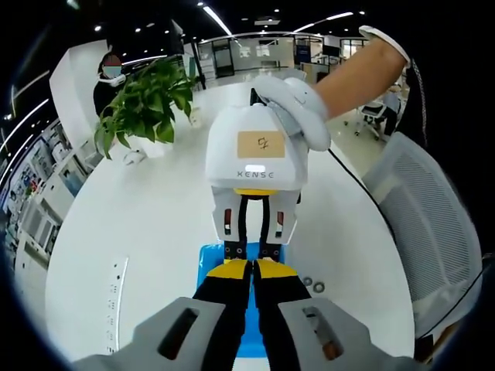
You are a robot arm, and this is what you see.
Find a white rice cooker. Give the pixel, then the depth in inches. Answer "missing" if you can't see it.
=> missing
